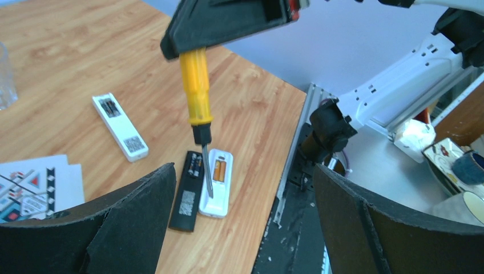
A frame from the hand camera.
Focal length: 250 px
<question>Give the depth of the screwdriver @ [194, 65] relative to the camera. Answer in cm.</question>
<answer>The screwdriver @ [194, 65] appears at a camera distance of 16.1 centimeters.</answer>
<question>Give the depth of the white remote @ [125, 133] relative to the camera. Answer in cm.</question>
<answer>The white remote @ [125, 133] appears at a camera distance of 42.8 centimeters.</answer>
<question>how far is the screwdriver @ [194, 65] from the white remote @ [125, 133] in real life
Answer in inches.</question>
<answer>The white remote @ [125, 133] and the screwdriver @ [194, 65] are 12.7 inches apart.</answer>
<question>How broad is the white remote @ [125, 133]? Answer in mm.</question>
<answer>The white remote @ [125, 133] has a width of 38 millimeters.</answer>
